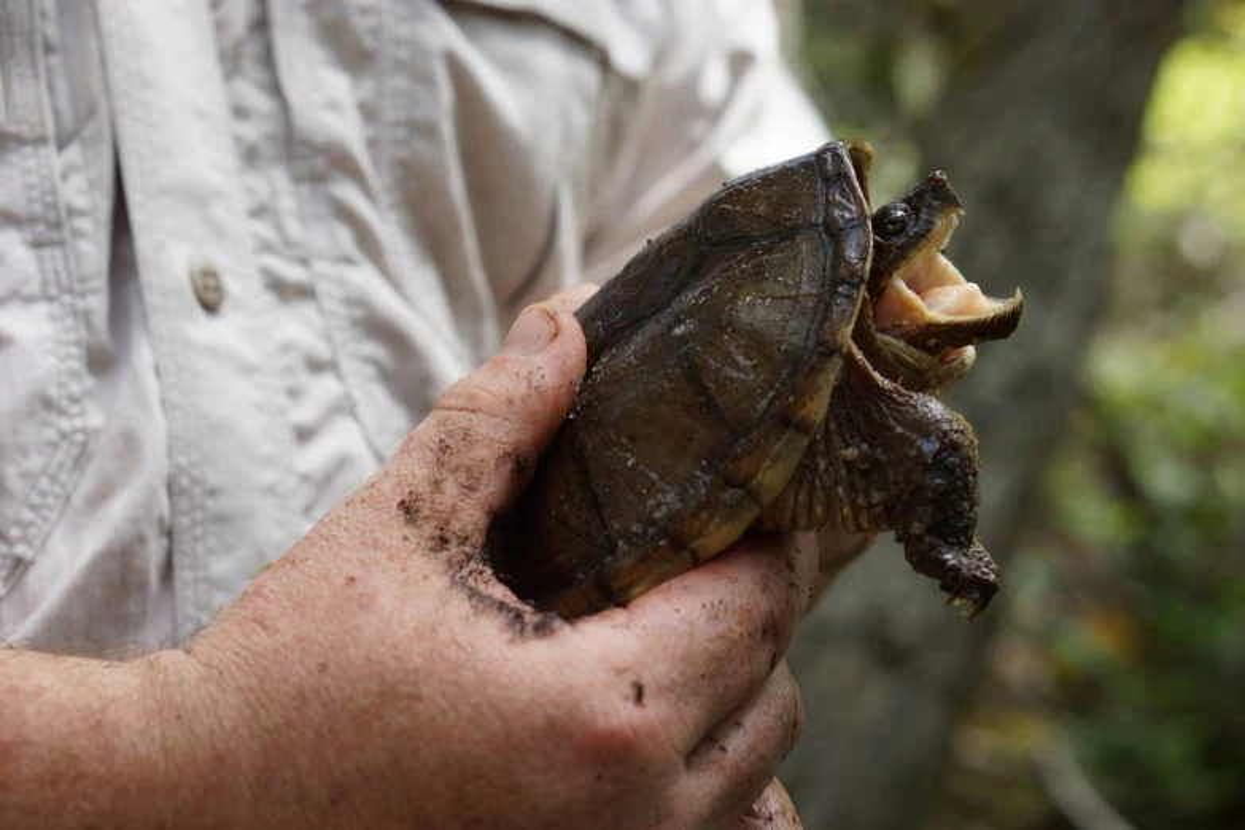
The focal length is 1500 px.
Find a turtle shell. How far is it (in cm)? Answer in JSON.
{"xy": [697, 387], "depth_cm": 27.5}
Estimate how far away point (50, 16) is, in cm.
28.7
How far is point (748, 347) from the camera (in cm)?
27.2
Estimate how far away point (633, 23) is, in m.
0.370
